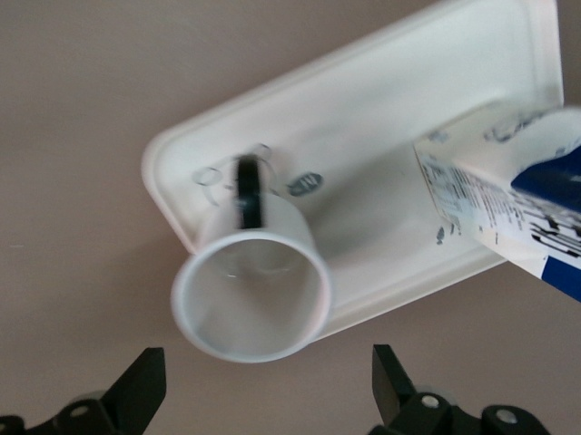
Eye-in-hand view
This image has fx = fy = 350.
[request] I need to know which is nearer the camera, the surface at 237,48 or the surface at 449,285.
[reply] the surface at 237,48
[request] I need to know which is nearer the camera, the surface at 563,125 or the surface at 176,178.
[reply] the surface at 563,125
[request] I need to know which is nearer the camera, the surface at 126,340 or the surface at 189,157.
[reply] the surface at 189,157
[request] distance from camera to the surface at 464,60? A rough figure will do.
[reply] 252 mm
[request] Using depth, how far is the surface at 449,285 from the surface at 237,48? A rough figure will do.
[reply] 275 mm
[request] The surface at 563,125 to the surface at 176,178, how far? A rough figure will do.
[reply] 245 mm
